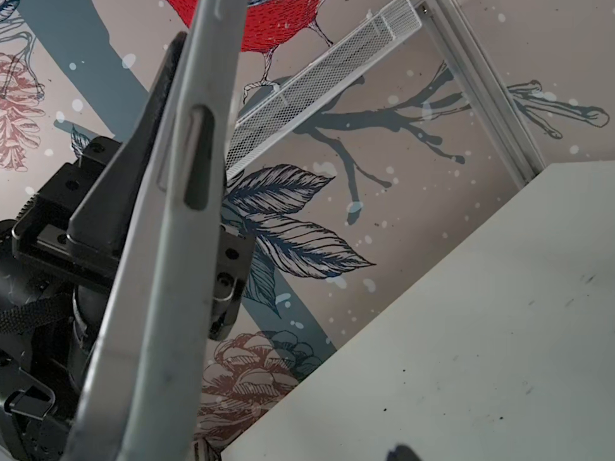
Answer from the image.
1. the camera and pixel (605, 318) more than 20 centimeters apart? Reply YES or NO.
YES.
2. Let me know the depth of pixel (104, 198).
About 15.0 centimeters.
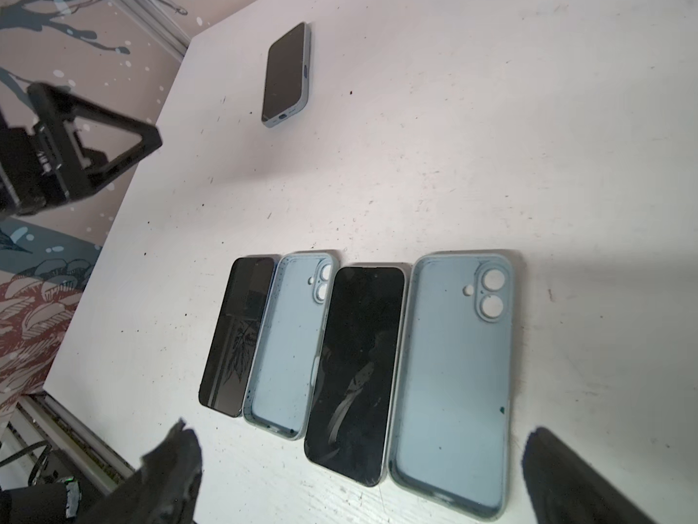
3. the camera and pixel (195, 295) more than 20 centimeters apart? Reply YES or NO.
YES.
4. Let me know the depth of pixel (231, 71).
About 57.2 centimeters.
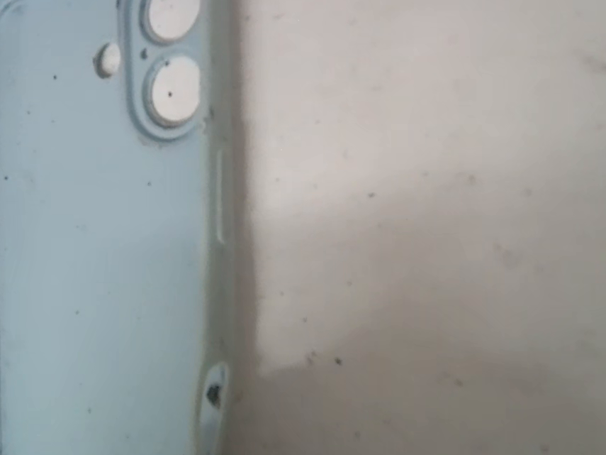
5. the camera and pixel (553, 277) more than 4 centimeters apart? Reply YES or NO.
YES.
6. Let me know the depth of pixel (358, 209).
About 9.4 centimeters.
